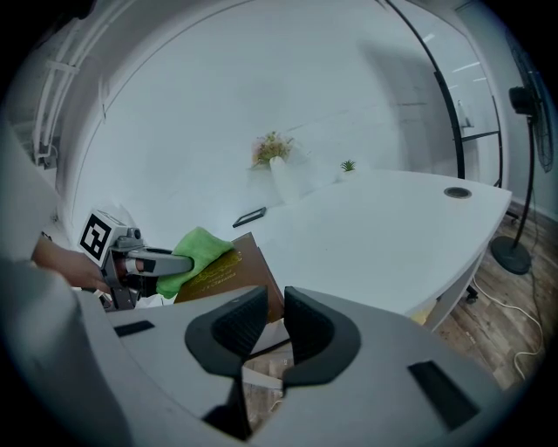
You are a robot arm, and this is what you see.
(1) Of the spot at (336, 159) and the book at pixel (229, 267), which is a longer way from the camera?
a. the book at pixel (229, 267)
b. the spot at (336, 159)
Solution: b. the spot at (336, 159)
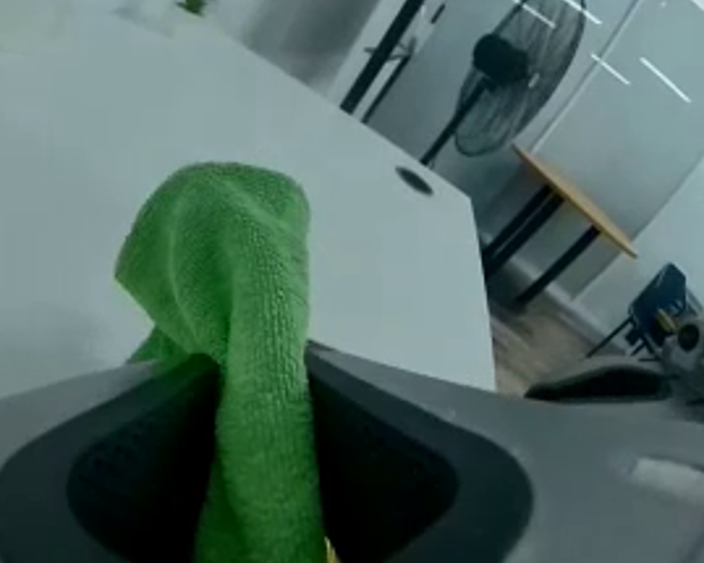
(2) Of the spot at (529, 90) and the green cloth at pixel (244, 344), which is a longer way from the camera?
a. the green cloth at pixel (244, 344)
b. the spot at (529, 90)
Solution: b. the spot at (529, 90)
